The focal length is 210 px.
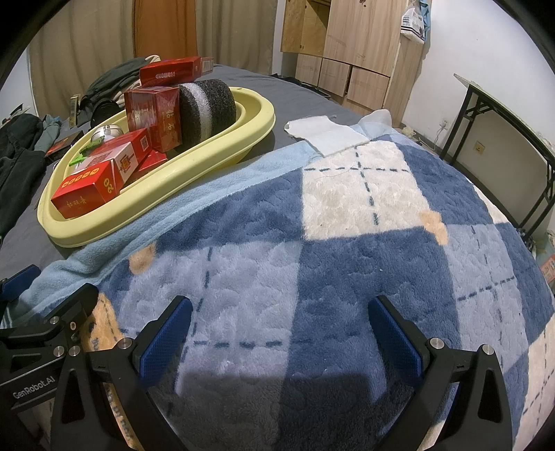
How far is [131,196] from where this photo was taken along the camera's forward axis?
4.44 inches

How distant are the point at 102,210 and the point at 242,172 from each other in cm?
11.1

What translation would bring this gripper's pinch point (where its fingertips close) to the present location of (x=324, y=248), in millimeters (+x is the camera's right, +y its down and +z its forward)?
(26, -27, 4)

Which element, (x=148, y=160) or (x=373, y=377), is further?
(x=148, y=160)

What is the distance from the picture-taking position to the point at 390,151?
20.4cm

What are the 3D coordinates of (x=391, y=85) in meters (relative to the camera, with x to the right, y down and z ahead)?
(0.777, -1.048, 1.109)

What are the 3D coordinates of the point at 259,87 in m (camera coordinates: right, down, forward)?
(-0.039, -0.262, 0.322)

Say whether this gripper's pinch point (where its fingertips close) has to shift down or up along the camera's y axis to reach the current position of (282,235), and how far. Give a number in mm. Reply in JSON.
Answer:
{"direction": "up", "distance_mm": 36}

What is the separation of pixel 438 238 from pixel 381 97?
1581mm

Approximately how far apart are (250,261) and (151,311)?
0.228 ft

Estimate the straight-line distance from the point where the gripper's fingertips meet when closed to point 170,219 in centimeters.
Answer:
8.8

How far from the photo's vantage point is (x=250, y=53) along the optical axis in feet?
4.536

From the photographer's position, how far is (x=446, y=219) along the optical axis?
14.8cm

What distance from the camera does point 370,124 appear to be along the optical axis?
9.07 inches

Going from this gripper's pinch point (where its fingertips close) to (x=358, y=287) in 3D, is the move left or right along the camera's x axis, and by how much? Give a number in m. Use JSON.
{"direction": "right", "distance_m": 0.044}

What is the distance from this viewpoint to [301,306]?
0.367ft

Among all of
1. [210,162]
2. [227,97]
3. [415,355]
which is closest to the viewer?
[415,355]

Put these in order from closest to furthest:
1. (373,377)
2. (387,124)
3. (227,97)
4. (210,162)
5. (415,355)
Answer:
(415,355), (373,377), (210,162), (227,97), (387,124)

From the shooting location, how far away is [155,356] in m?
0.064

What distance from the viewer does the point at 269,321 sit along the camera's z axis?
0.107 metres

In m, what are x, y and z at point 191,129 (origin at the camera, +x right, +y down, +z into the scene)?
(-0.079, -0.092, 0.162)

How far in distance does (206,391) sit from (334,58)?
197.5cm

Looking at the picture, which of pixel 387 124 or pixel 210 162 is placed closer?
pixel 210 162

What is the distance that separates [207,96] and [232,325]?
0.601 feet

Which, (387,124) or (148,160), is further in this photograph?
(387,124)

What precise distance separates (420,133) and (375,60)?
0.726 m

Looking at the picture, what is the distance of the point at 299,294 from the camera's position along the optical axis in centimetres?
11.6
